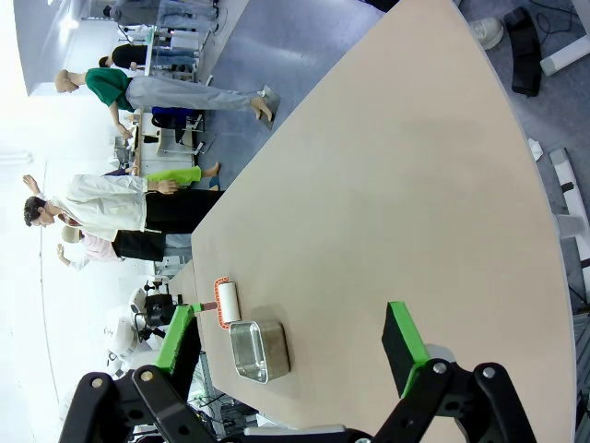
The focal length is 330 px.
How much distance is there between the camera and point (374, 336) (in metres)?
0.424

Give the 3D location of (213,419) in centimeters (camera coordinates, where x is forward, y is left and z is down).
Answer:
(191.0, 54.3, 125.6)

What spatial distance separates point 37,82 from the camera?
3.520 m

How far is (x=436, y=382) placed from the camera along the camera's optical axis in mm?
86

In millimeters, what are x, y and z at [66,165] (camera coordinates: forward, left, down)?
(4355, 3616, -987)

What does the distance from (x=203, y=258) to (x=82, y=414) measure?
1064 mm

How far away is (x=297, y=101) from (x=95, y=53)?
391.3 centimetres

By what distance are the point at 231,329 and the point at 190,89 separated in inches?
84.45

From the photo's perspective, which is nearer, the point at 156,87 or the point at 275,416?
the point at 275,416

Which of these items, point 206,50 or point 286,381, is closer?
point 286,381

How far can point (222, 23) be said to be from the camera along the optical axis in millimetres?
3625

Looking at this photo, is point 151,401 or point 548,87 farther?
point 548,87

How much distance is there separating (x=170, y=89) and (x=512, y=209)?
251.4 cm

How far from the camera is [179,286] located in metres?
2.528

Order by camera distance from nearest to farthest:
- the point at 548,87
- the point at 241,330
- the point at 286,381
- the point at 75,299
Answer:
the point at 286,381 < the point at 241,330 < the point at 548,87 < the point at 75,299

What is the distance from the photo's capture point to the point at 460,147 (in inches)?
12.25

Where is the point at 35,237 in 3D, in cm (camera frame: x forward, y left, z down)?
(414.3, 410.7, 14.8)

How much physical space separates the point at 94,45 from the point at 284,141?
16.833 feet

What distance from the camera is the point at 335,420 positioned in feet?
1.618

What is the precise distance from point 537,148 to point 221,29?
12.943ft

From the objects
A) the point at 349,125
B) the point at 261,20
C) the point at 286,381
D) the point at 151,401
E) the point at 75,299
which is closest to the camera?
the point at 151,401

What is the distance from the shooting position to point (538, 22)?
0.790 meters

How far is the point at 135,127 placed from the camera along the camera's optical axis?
391.3 centimetres
